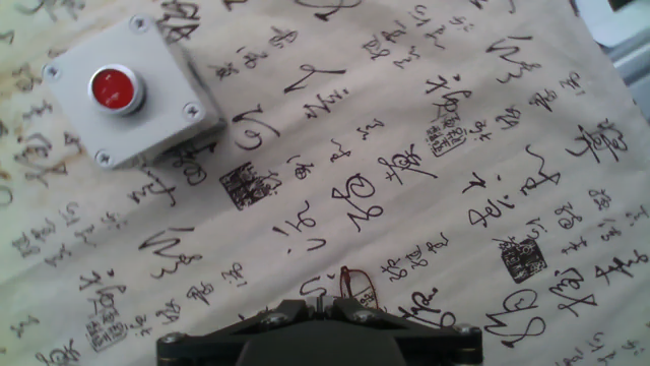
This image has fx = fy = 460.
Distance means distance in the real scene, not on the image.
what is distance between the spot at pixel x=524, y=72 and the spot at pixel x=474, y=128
They're about 0.06 meters apart.
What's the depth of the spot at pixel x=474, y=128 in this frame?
Roughly 0.37 meters.
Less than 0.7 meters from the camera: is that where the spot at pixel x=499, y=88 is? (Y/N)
Y.
